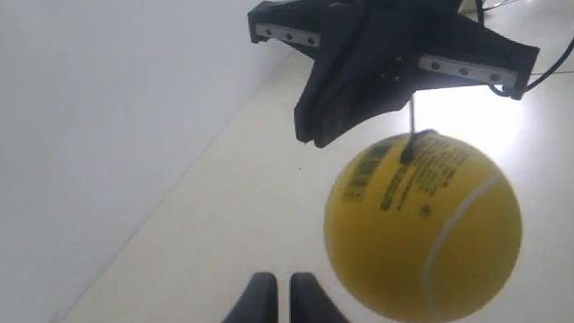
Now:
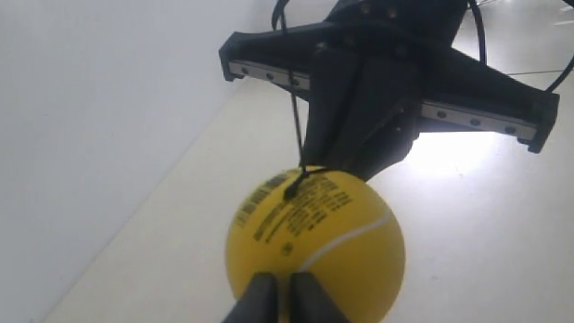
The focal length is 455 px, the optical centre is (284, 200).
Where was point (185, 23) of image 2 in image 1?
[206, 25]
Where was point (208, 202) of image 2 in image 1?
[227, 201]
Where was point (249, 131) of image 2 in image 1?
[267, 131]
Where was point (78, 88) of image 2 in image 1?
[104, 88]
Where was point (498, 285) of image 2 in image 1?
[516, 284]
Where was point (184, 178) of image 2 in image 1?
[204, 177]
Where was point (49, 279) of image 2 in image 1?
[74, 273]
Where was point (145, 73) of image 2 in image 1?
[166, 74]
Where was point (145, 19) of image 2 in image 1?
[167, 21]
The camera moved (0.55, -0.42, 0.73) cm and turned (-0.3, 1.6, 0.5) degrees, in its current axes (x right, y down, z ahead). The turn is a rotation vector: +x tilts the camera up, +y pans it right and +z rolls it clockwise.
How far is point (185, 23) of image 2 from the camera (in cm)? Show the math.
In image 1: (206, 25)
Lens distortion: small
Without the rotation = (206, 25) rotated by (0.3, -1.6, -0.5) degrees = (191, 22)
Disparity in x = 191 − 185 = 6 px, too small to triangulate
Depth by eye ≈ 64.1 cm
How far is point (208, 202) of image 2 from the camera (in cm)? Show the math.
In image 1: (227, 201)
Lens distortion: small
Without the rotation = (227, 201) rotated by (0.3, -1.6, -0.5) degrees = (214, 199)
Disparity in x = 214 − 208 = 6 px, too small to triangulate
Depth by eye ≈ 54.9 cm
